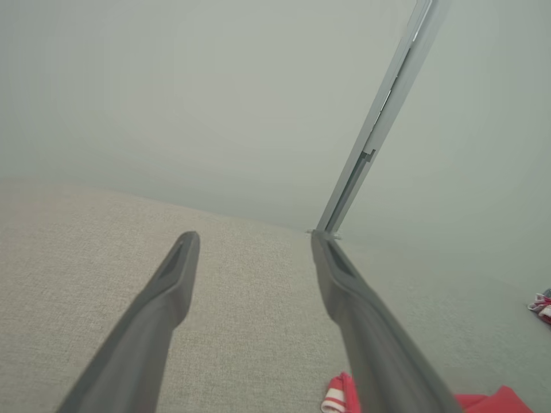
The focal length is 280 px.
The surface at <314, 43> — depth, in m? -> roughly 0.603 meters
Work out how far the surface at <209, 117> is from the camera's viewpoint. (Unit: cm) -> roughly 62.8 centimeters
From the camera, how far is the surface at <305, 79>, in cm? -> roughly 63.2 centimeters
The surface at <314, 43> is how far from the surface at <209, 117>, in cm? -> roughly 27.1 centimeters
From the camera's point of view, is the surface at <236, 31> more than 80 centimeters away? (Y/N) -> N
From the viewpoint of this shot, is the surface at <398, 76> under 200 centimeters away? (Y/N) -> Y
